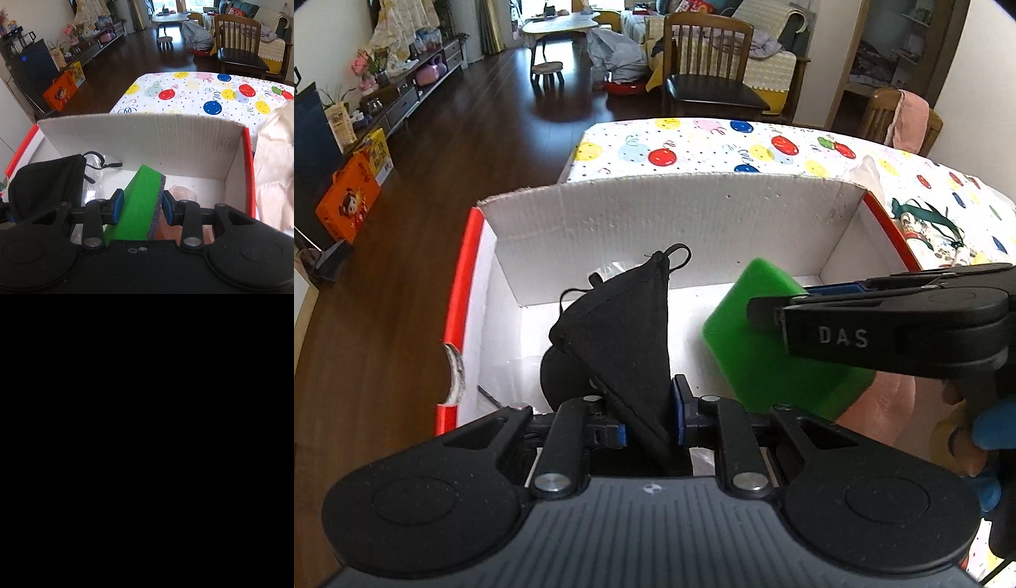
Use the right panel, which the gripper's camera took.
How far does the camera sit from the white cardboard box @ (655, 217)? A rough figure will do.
Approximately 8 inches
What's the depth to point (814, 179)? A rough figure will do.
Approximately 8 inches
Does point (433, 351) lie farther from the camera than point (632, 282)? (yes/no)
Yes
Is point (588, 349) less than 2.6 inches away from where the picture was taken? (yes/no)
No
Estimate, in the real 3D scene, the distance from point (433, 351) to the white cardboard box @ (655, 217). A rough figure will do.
Approximately 42 inches
